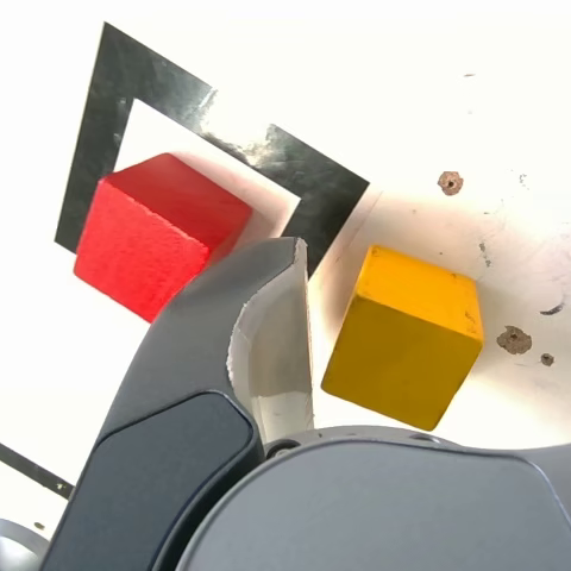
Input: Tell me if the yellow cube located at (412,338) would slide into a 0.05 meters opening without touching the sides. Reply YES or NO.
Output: YES
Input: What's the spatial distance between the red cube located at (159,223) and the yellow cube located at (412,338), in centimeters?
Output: 8.3 centimeters
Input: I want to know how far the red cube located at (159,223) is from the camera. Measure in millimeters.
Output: 141 millimeters
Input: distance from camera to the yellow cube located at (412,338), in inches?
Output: 5.3 inches
